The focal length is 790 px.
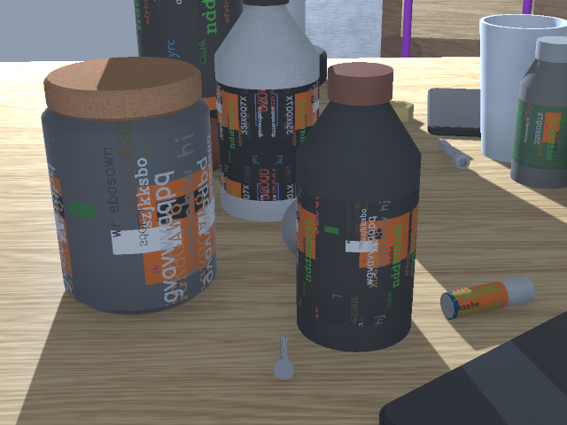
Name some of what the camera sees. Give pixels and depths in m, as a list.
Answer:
- bottle [263,109]: 0.498 m
- bolt [284,364]: 0.359 m
- jar [131,181]: 0.383 m
- phone [454,112]: 0.737 m

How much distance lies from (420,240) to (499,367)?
15.3 centimetres

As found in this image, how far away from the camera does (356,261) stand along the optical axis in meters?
0.363

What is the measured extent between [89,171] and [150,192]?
0.030m

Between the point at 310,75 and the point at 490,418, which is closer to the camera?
the point at 490,418

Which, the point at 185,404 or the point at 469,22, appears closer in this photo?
the point at 185,404

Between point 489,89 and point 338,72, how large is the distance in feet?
0.984

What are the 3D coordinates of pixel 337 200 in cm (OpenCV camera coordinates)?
(2.4, -0.5, 35.4)

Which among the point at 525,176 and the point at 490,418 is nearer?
the point at 490,418

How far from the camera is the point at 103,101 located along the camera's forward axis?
1.213 ft

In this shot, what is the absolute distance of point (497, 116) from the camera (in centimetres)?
62.0

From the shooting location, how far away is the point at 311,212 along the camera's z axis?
14.37 inches

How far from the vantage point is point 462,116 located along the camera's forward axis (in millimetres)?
723

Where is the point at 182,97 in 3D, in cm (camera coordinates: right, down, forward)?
(-5.0, -5.6, 38.6)

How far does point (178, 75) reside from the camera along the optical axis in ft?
1.300

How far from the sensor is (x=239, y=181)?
0.523m

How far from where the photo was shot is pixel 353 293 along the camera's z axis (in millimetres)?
370

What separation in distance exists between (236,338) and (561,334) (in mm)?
159
